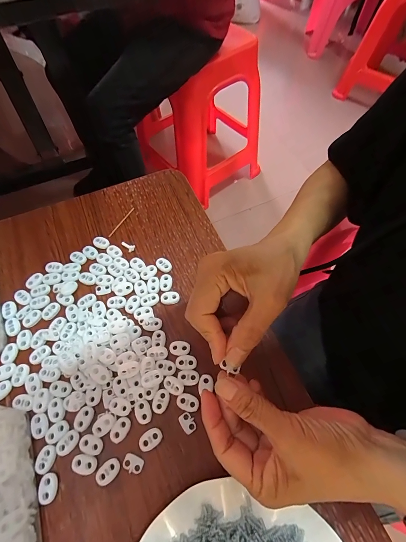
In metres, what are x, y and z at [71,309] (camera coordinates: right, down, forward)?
(-0.156, 0.046, 0.324)

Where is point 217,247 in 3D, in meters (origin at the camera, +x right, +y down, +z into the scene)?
(0.019, -0.032, 0.368)

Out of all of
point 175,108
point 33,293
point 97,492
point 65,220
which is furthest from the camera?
point 175,108

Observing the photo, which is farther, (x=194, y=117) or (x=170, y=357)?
(x=194, y=117)

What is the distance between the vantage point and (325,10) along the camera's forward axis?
1499 mm

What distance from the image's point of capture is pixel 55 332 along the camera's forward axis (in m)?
0.311

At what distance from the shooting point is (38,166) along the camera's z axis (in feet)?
1.562

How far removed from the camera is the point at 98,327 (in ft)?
1.023

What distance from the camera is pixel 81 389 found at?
0.284 meters

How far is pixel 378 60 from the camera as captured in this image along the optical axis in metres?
1.415

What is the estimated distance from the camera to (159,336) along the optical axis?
1.014 ft

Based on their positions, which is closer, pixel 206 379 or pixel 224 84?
pixel 206 379

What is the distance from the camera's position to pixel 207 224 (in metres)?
0.386

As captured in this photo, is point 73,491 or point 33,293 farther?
point 33,293

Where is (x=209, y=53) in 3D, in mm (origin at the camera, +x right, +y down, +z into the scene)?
(18, -552, 694)

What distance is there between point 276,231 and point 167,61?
588 millimetres

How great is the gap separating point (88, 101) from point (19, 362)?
55.7 cm

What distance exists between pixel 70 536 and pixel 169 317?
0.688 ft

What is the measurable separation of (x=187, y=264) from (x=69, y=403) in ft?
0.660

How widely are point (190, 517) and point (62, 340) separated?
210 millimetres

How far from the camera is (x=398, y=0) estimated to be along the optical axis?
3.546 ft

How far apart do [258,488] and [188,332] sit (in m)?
0.157

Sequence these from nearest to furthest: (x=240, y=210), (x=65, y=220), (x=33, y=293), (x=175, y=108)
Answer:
1. (x=33, y=293)
2. (x=65, y=220)
3. (x=175, y=108)
4. (x=240, y=210)
